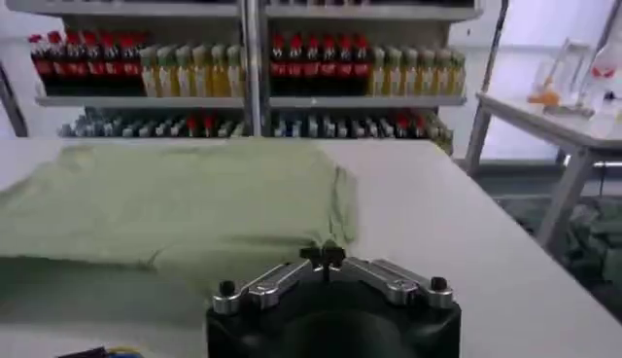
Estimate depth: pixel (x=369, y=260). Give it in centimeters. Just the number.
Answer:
39
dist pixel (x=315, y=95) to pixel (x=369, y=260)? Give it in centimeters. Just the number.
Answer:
113
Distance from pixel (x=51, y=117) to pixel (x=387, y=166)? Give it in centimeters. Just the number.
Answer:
228
